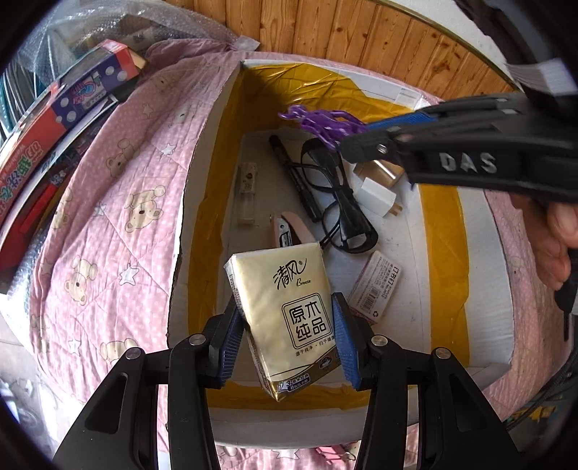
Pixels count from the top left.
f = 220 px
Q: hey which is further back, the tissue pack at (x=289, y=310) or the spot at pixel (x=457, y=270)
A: the spot at pixel (x=457, y=270)
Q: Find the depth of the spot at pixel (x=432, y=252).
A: 0.206 m
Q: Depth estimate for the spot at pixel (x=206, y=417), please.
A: 0.046 m
